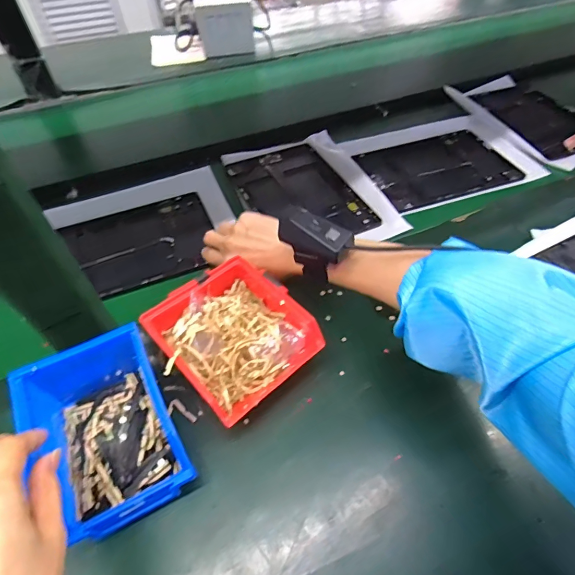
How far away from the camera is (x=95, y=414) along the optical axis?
364mm

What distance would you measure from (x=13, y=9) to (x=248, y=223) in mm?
661

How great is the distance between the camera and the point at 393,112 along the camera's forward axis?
761 mm

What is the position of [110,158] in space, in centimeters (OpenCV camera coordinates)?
(-42.9, -31.2, 96.7)

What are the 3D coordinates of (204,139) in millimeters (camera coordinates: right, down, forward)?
(-206, -371, 994)

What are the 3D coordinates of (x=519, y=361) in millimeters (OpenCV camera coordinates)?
(150, 48, 246)

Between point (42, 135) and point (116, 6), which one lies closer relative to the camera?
point (42, 135)

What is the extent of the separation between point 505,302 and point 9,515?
307 millimetres

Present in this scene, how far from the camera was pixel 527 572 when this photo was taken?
1.019ft

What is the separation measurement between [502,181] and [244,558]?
613 mm

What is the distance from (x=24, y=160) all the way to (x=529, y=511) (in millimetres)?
1040

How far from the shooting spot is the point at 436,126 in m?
0.74

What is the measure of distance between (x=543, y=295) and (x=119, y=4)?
9.062ft

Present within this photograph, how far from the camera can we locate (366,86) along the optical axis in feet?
4.12

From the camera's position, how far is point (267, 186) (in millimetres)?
615

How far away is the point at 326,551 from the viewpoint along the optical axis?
1.000 feet

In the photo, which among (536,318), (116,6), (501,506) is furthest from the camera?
(116,6)

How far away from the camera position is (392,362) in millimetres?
408

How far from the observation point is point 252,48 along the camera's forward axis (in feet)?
3.14

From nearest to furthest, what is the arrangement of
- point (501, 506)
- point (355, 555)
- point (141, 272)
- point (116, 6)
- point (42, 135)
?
point (355, 555) → point (501, 506) → point (141, 272) → point (42, 135) → point (116, 6)

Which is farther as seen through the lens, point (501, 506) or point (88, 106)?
point (88, 106)

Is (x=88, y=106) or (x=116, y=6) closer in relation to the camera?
(x=88, y=106)

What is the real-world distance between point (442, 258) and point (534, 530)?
25.2 cm
